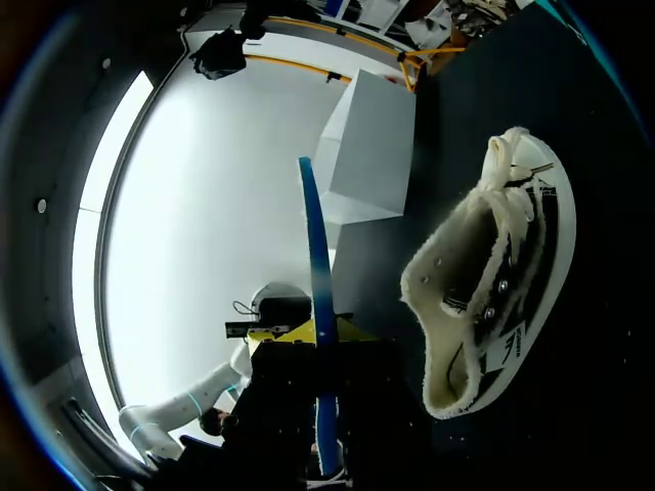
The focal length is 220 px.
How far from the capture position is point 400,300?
0.319 meters

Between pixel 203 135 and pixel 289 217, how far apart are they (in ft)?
3.249

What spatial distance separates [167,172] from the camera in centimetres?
129.4

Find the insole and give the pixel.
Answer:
(315, 287)

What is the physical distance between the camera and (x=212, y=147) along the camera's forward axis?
137.4 centimetres

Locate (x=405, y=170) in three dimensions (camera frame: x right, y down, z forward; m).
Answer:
(0.141, -0.134, 0.365)

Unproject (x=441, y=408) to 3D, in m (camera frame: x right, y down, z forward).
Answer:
(0.101, 0.148, 0.131)

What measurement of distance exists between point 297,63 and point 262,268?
4.650ft

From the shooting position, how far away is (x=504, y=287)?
94mm

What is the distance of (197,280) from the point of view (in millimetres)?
1385

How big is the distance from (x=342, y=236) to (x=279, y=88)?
5.156 feet

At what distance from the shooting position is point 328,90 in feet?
5.022

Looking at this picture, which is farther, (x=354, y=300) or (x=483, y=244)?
(x=354, y=300)

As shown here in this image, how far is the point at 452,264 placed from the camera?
154mm

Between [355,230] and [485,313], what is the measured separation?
19.39 inches

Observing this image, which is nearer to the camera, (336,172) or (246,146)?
(336,172)

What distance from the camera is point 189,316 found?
136.4 centimetres

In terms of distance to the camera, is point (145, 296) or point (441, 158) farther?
point (145, 296)
